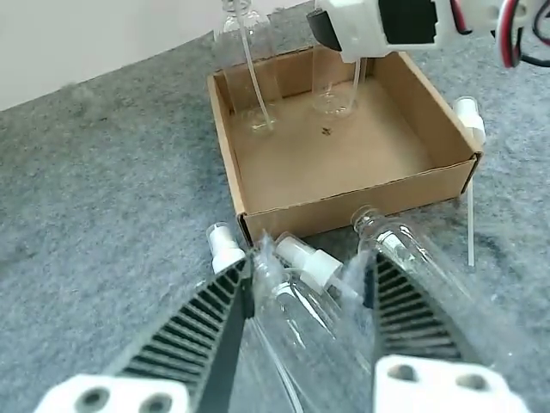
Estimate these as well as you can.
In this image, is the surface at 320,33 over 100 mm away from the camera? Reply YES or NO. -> YES
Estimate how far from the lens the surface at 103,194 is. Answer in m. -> 0.311 m
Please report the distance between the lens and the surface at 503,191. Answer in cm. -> 26.3 cm
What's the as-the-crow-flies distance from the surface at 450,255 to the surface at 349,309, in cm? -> 7.2 cm
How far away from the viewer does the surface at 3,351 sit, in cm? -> 24.3 cm
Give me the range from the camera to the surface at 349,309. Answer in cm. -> 23.0 cm
